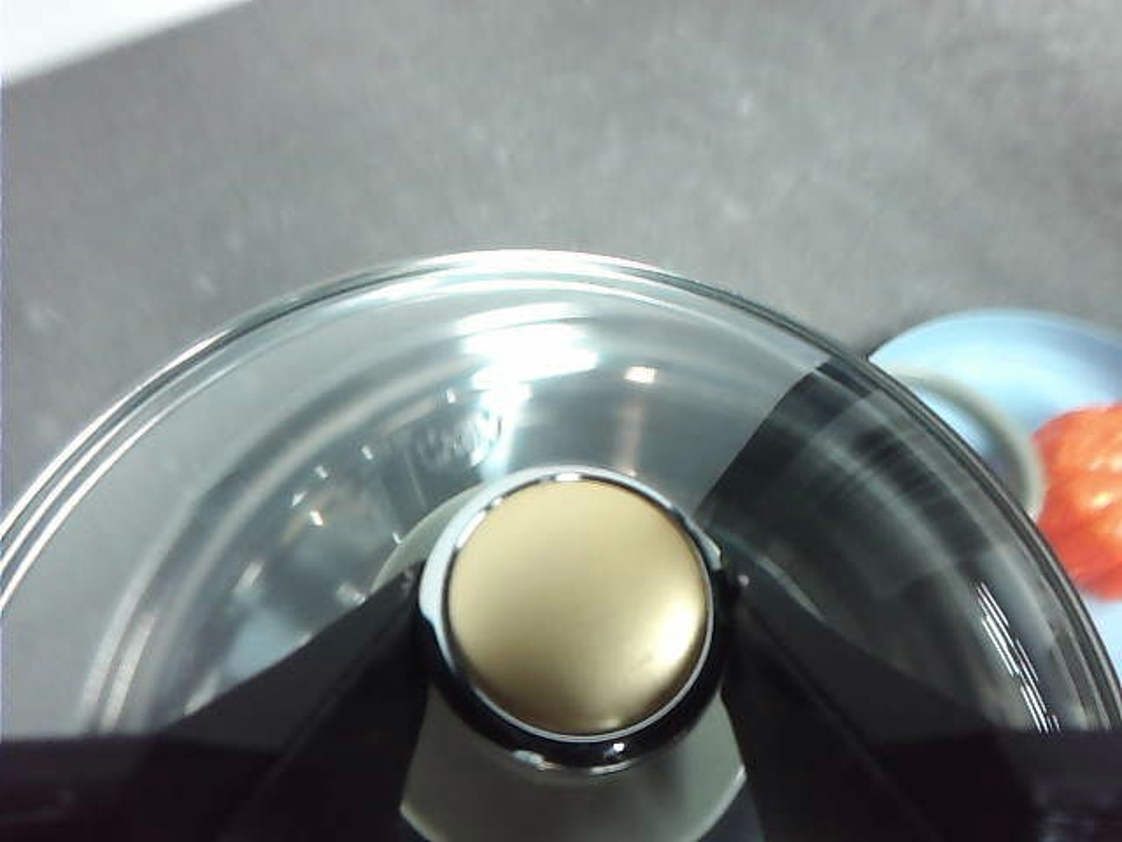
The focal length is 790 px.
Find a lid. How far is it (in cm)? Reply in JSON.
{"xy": [302, 460], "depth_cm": 18.1}
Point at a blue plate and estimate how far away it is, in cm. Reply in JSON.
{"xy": [1038, 363], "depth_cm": 38.3}
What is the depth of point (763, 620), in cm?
10.4
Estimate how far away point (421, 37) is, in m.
0.523
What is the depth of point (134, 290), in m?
0.416
